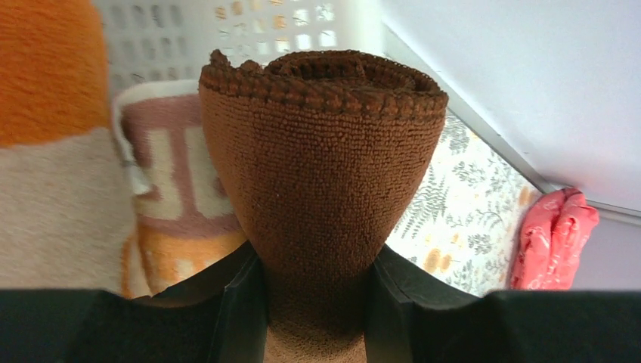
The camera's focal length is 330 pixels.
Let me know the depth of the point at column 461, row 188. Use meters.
0.458 meters or so.
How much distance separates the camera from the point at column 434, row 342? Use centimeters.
5.3 centimeters.
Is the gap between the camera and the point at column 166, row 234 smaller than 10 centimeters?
no
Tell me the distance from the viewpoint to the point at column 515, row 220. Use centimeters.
I'd estimate 62.8 centimeters.
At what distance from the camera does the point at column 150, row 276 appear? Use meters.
Maybe 0.127 meters.
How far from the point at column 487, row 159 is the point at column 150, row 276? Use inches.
approx 19.2 inches
